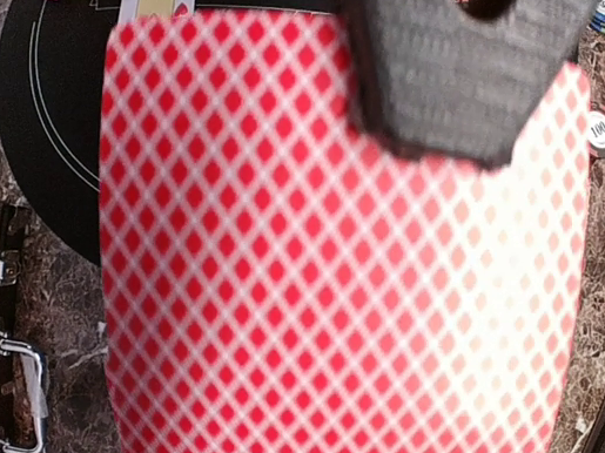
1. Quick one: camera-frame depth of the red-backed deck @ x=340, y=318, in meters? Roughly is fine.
0.05
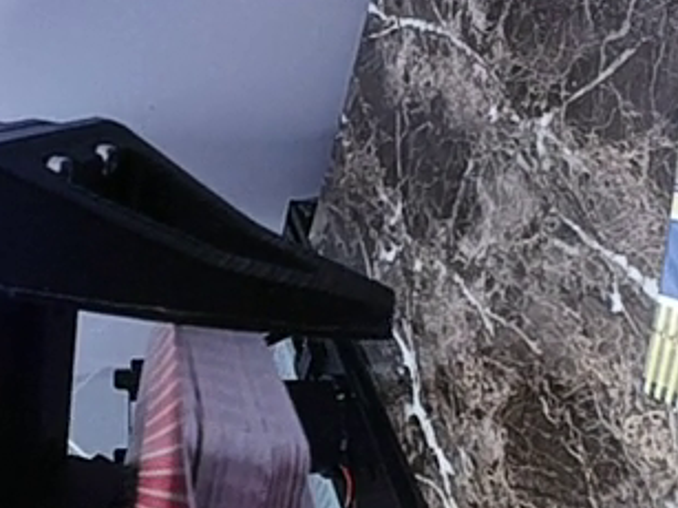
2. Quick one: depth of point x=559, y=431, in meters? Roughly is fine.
0.30
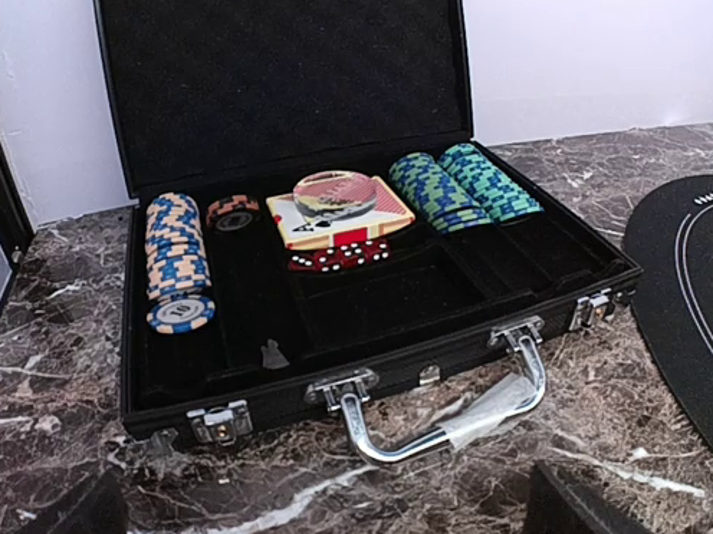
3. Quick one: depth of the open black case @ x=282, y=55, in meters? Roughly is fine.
0.35
